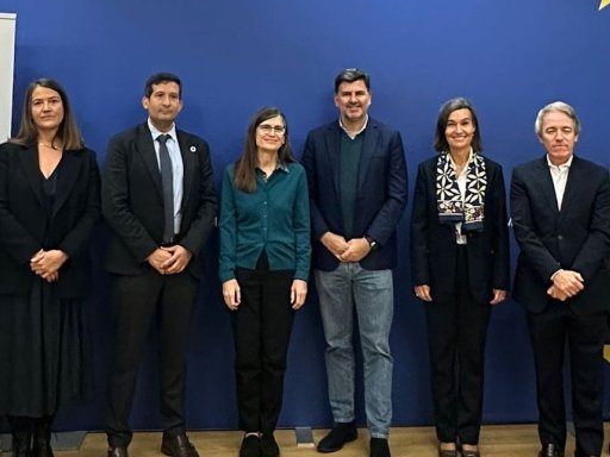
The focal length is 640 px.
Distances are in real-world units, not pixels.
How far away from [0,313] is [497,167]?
2251mm

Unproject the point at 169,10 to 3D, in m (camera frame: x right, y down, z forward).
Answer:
(-0.70, -1.14, 3.42)

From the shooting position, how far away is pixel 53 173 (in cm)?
273

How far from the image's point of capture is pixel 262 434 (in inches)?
118

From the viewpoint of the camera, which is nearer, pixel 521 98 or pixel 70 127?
pixel 70 127

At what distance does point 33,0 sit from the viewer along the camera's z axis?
3350 millimetres

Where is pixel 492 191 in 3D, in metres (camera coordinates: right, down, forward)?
(0.86, -0.17, 2.91)

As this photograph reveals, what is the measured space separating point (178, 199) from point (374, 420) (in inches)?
53.8

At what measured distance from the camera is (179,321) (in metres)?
2.91

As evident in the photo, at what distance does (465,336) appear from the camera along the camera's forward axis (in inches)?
114

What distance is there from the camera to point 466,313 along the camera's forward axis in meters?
2.89

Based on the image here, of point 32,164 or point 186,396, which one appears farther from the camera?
point 186,396

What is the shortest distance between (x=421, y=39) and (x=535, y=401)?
2.10 m

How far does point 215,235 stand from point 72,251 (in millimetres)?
808

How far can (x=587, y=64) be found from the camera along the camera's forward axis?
358 centimetres

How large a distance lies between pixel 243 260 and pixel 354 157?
2.34ft

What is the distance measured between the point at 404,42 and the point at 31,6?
6.34ft

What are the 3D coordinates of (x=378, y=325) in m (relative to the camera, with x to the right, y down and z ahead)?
(0.34, 0.45, 2.98)

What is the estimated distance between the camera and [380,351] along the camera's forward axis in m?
2.97

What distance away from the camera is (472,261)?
9.36 ft
